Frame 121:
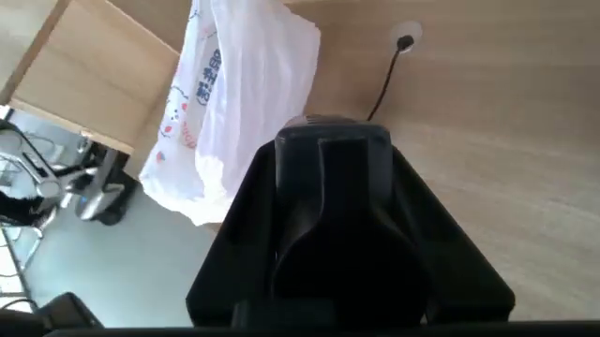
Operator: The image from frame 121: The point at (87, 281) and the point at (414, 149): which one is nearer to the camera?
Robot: point at (414, 149)
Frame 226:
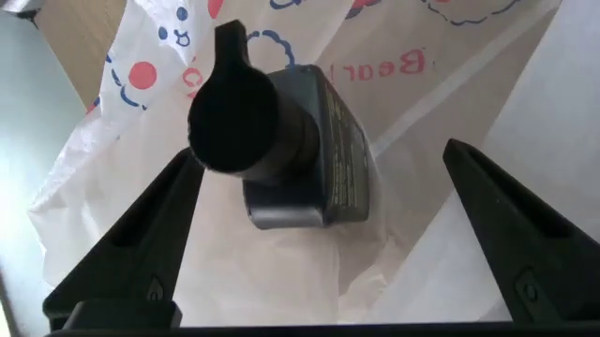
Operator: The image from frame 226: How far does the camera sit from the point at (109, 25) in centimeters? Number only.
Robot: 32
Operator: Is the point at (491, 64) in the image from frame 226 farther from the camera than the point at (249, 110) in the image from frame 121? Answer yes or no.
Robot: no
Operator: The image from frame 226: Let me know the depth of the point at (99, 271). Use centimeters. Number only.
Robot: 7
